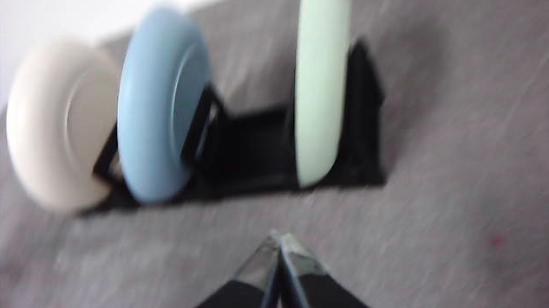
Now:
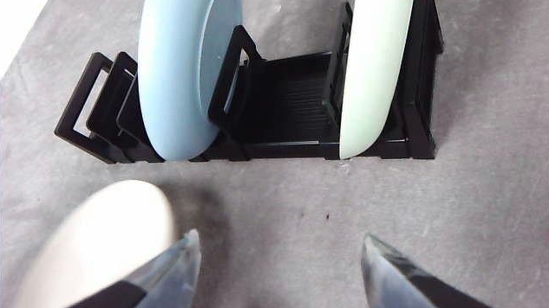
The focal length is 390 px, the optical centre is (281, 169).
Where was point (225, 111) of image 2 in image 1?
[197, 156]
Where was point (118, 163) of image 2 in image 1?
[90, 218]
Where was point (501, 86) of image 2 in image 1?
[435, 124]
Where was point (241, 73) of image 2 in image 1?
[211, 125]
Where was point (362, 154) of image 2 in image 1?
[320, 184]
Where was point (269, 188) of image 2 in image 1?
[240, 225]
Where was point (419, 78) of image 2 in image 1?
[364, 113]
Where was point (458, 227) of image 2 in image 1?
[410, 242]
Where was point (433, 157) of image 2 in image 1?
[384, 185]
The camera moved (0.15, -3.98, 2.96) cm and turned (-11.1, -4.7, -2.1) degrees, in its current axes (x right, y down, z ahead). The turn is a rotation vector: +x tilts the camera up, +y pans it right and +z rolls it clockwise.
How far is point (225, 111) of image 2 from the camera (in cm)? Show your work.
In image 1: (197, 156)
Lens distortion: small
With the camera's turn undone = (197, 156) rotated by (11.1, 4.7, 2.1) degrees = (230, 77)
Disparity in y = 77 - 111 = -34 px
Pixels from centre = 77 - 169 = -92 px
Depth = (focal length * move down - pixels from centre * move ahead) / disparity = (390 * (-3.98) - (-92) * 2.96) / (-34) = (-1552.2 - (-272.32)) / (-34) = -1279.88 / (-34) = 37.6 cm
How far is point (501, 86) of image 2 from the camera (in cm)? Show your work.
In image 1: (435, 124)
Lens distortion: small
With the camera's turn undone = (435, 124) rotated by (11.1, 4.7, 2.1) degrees = (484, 48)
Disparity in y = 48 - 86 = -38 px
Pixels from centre = 48 - 169 = -121 px
Depth = (focal length * move down - pixels from centre * move ahead) / disparity = (390 * (-3.98) - (-121) * 2.96) / (-38) = (-1552.2 - (-358.16)) / (-38) = -1194.04 / (-38) = 31.4 cm
